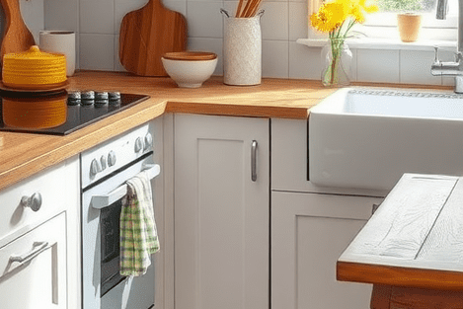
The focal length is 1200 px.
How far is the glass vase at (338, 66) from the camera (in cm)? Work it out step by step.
Endpoints: (339, 41), (334, 86)
Actual size ≈ 14.8 cm
Apparent size = √((339 − 334)² + (86 − 41)²) = 45 px
Depth = focal length × actual size / apparent size = 1200 × 14.8 / 45 = 394.7 cm
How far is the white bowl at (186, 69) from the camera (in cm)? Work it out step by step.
Endpoints: (161, 62), (217, 62)
Actual size ≈ 17.8 cm
Apparent size = 217 − 161 = 56 px
Depth = focal length × actual size / apparent size = 1200 × 17.8 / 56 = 381.4 cm
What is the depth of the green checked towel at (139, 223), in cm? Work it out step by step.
Endpoints: (139, 172), (139, 275)
Actual size ≈ 28.2 cm
Apparent size = 275 − 172 = 103 px
Depth = focal length × actual size / apparent size = 1200 × 28.2 / 103 = 328.5 cm
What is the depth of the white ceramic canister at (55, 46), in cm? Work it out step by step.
Endpoints: (67, 30), (67, 76)
Actual size ≈ 15.6 cm
Apparent size = 76 − 30 = 46 px
Depth = focal length × actual size / apparent size = 1200 × 15.6 / 46 = 407.0 cm
